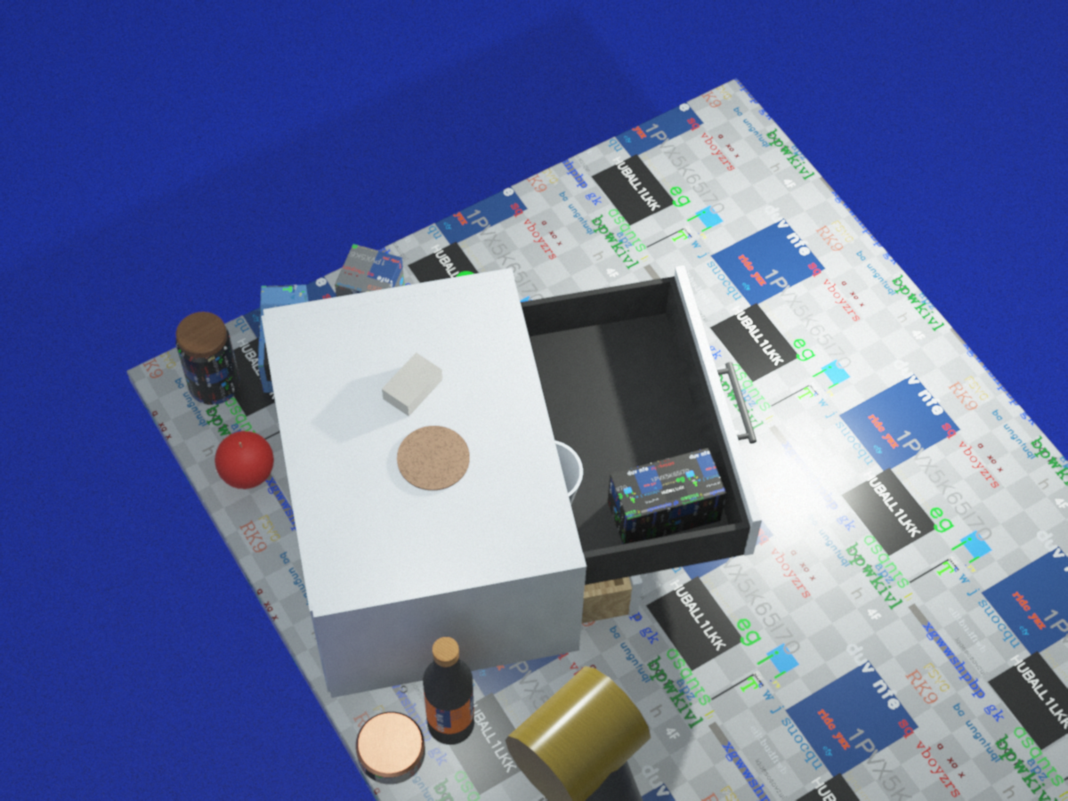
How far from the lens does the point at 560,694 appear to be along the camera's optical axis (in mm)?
1921

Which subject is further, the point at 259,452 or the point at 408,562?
the point at 259,452

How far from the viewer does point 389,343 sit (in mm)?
2332

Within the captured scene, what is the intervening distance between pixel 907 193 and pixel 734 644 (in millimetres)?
1724

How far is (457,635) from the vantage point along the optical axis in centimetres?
226.7

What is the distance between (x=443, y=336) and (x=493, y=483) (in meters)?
0.219

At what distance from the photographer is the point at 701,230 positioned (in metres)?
2.733

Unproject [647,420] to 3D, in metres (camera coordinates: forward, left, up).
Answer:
(2.409, -0.147, -0.026)

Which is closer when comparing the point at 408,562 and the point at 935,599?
the point at 408,562

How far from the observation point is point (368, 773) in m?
2.281

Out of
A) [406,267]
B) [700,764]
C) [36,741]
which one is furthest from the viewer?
[36,741]

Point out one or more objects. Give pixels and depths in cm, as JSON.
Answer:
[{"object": "box", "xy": [666, 497], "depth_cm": 226.7}, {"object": "bottle", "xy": [449, 694], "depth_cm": 219.3}]

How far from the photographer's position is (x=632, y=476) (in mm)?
2281

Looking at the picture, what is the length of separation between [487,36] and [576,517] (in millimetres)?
1981

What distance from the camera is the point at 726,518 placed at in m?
2.337

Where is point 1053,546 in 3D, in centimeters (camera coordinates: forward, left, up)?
(247.4, -69.1, -19.3)

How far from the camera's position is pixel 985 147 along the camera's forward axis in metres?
3.928

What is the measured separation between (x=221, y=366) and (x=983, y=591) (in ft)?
3.454
